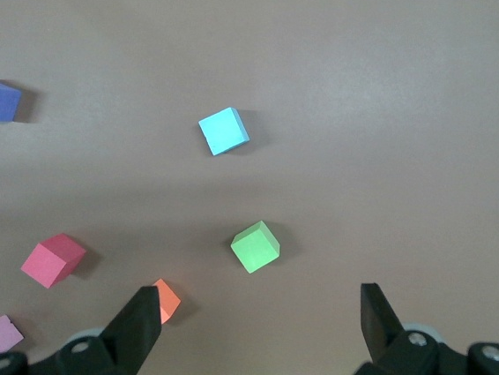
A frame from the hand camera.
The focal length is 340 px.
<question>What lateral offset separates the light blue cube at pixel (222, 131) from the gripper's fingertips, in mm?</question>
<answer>86 to the left</answer>
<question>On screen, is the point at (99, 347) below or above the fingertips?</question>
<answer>below</answer>
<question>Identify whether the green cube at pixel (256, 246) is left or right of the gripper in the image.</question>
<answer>left</answer>
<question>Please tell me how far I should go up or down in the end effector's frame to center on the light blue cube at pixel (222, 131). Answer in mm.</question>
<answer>68 up</answer>
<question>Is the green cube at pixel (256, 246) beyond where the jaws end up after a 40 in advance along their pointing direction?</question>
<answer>no</answer>
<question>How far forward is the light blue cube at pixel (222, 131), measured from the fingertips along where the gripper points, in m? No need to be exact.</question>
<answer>0.41</answer>
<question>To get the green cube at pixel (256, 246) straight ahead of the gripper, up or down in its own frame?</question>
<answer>down</answer>
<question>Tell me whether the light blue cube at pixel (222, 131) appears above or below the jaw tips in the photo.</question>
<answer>above</answer>
